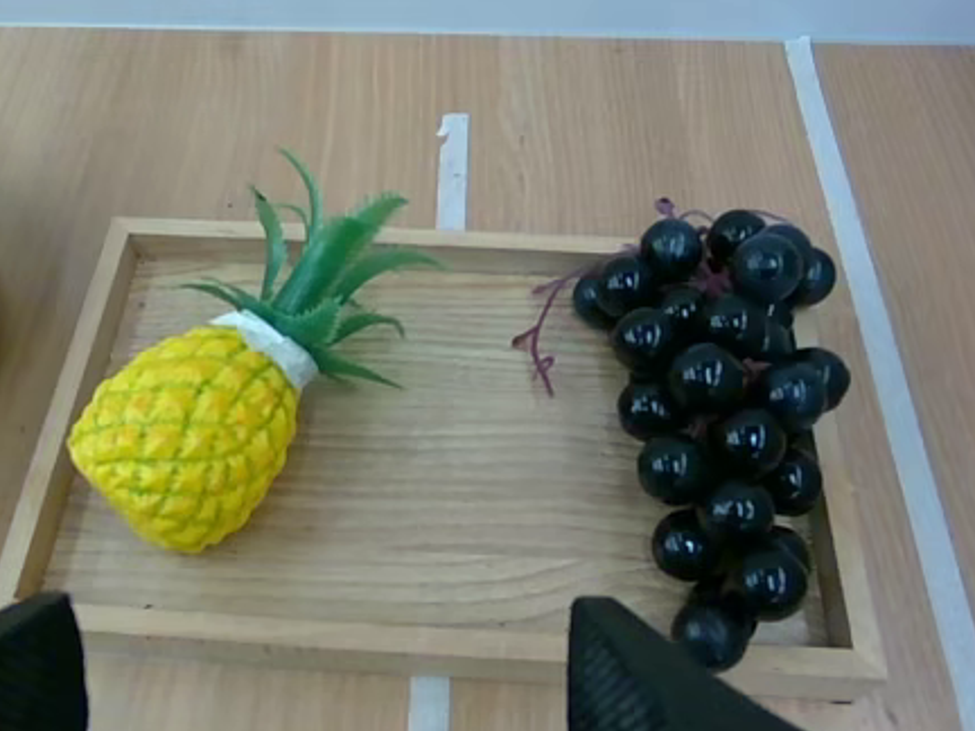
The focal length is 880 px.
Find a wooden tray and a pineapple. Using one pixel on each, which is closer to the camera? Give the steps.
Wooden tray: pixel (429, 533), depth ~ 28.6 cm
Pineapple: pixel (179, 438), depth ~ 24.1 cm
Depths: 24.1 < 28.6
Answer: pineapple
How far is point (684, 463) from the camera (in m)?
0.249
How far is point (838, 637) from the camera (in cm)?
25.6
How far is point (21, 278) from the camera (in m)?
0.353
